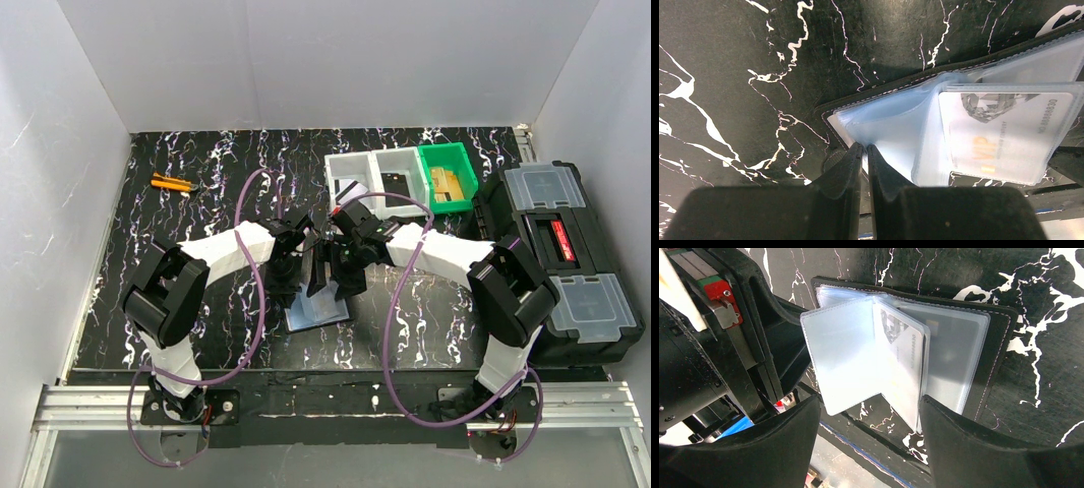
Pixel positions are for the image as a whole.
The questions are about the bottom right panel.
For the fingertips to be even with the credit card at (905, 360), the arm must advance 2.0 centimeters.
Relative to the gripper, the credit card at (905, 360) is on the right.
